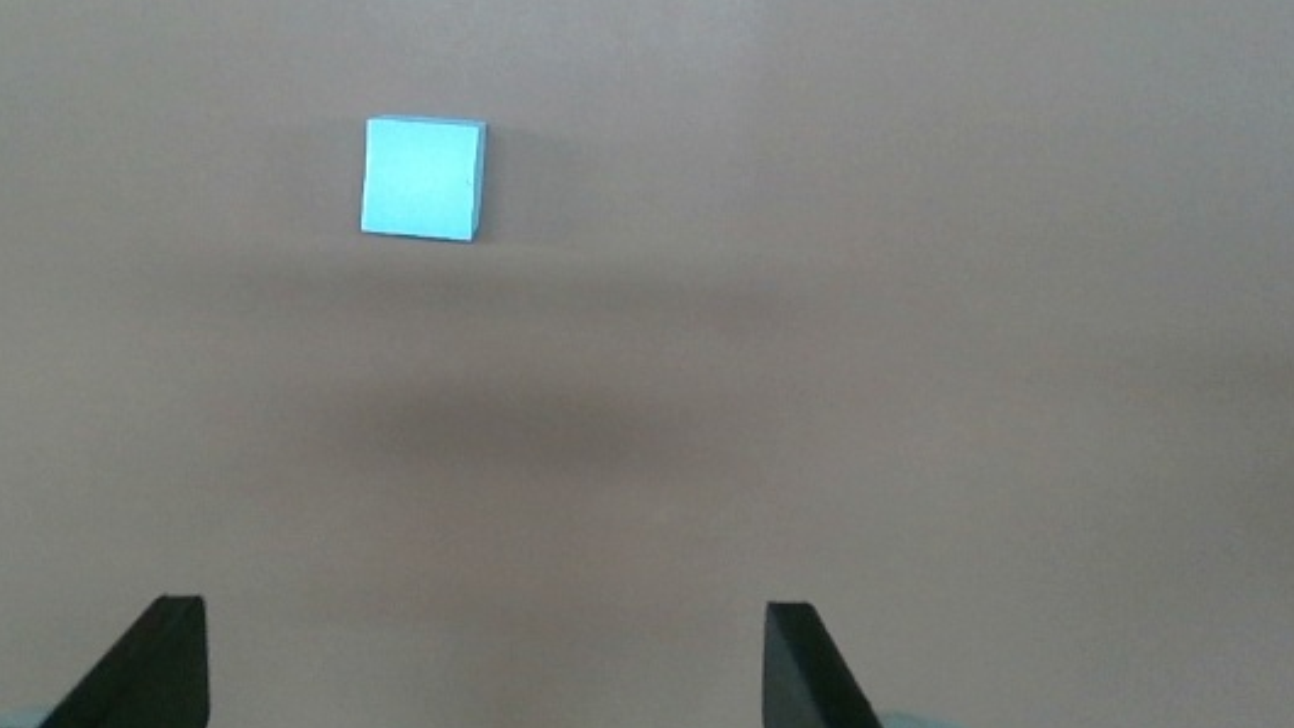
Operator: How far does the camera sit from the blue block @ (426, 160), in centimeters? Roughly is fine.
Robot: 51
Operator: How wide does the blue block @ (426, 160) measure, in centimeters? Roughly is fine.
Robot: 6
